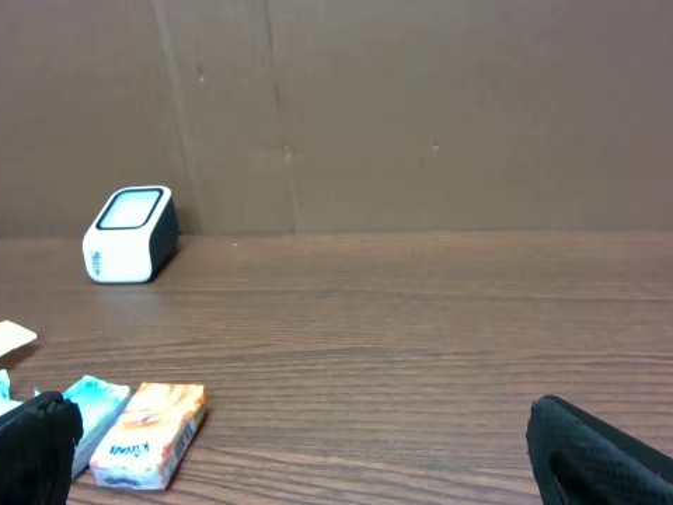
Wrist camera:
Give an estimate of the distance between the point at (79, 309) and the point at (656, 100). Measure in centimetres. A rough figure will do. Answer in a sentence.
distance from the point at (79, 309) to the point at (656, 100) is roughly 69 centimetres
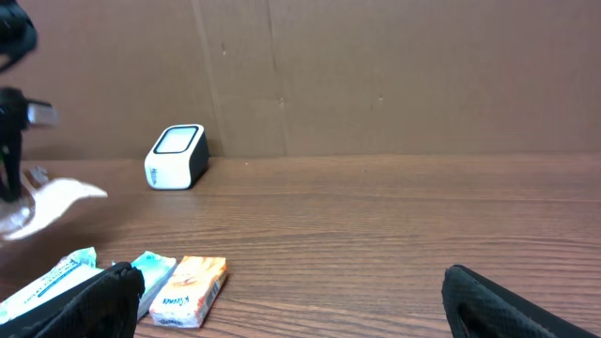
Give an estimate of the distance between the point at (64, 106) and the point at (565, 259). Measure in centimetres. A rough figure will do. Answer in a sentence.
distance from the point at (64, 106) to the point at (565, 259) is roughly 98 centimetres
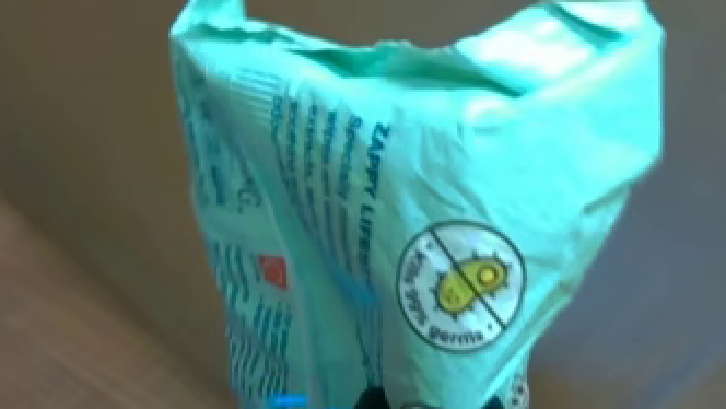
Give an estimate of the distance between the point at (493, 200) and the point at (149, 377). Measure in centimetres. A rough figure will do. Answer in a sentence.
distance from the point at (493, 200) to the point at (149, 377) is roughly 26 centimetres
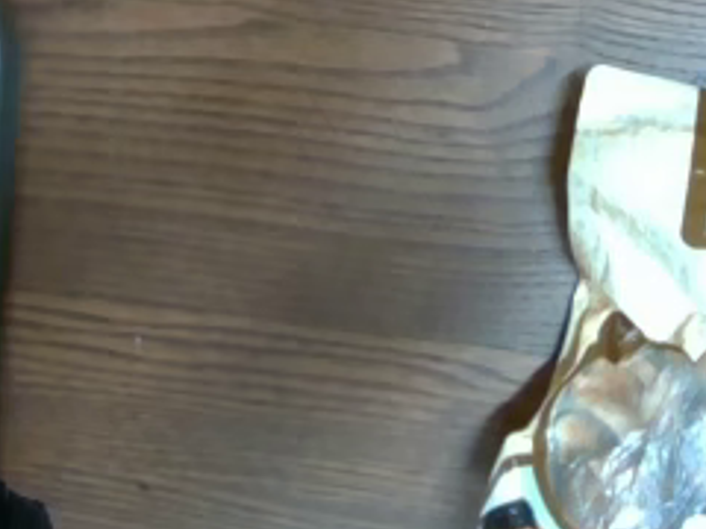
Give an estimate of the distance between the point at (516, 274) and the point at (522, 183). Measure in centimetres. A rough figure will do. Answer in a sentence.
distance from the point at (516, 274) to the point at (522, 183) is roughly 4 centimetres
